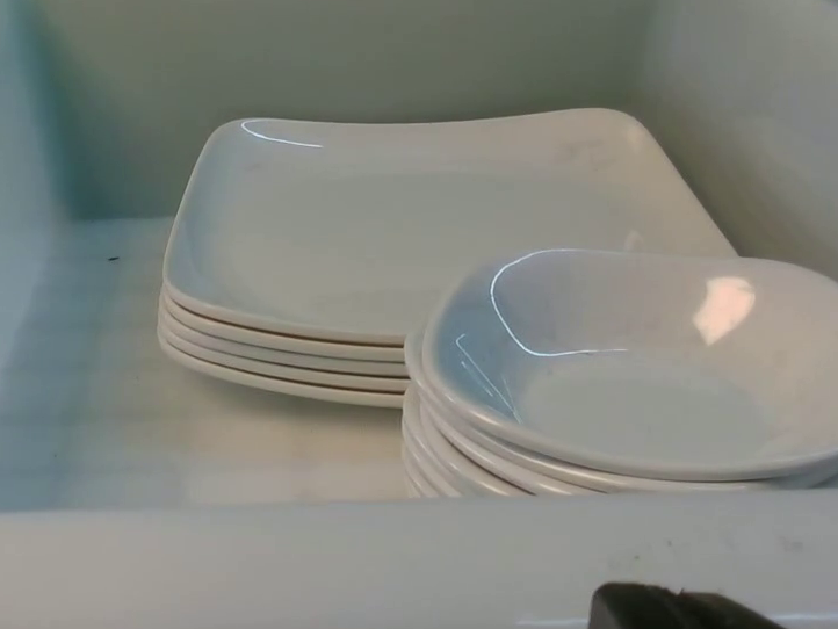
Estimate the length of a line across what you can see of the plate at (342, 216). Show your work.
True size ≈ 23.2 cm
Edge pixels: (171, 237), (710, 220)
Apparent size = sqrt((710 - 171)^2 + (237 - 220)^2) = 539 px
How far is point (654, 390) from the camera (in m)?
0.317
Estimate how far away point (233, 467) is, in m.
0.388
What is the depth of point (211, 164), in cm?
52.9
